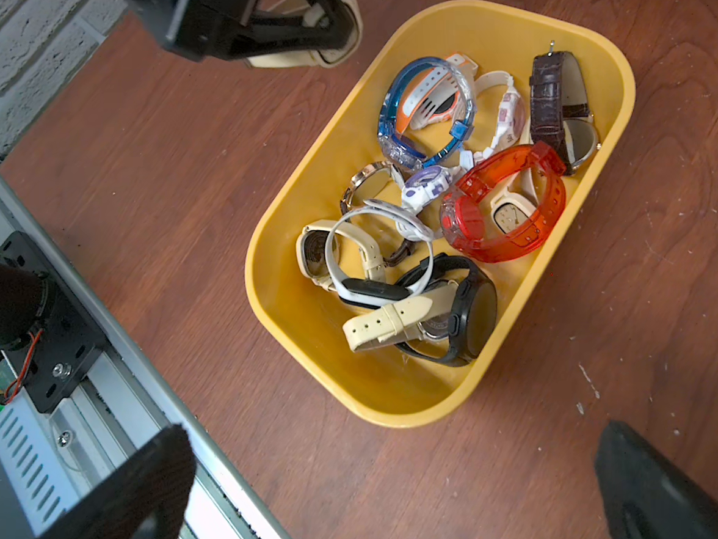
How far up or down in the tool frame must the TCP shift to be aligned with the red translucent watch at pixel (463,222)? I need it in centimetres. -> down by 3.0 cm
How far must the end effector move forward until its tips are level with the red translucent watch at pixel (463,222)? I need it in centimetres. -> roughly 16.5 cm
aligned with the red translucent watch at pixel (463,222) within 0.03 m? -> no
